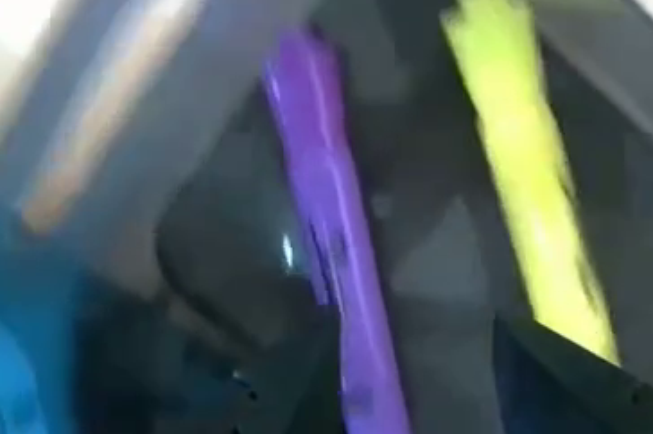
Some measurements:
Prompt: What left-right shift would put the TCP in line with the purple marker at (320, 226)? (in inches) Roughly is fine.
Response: Lining my fingers up with the purple marker at (320, 226) takes a sideways move of 1 inch left.

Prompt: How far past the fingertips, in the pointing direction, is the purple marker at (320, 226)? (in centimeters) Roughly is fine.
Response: The axial distance from the jaws to the purple marker at (320, 226) is 4 centimeters.

